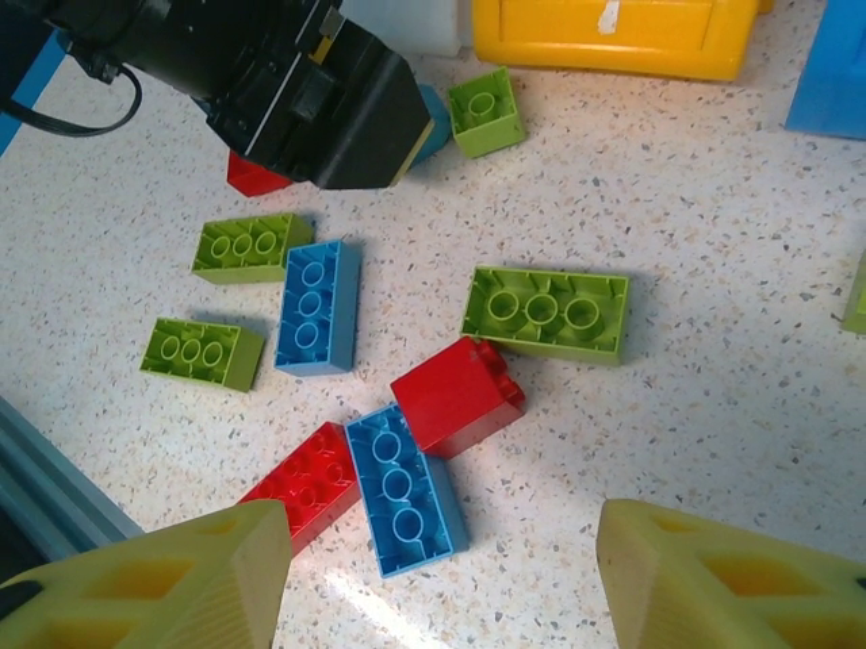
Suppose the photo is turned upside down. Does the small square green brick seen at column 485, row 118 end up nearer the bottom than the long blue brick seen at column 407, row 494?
yes
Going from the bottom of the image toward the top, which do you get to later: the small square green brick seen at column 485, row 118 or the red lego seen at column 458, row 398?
the small square green brick
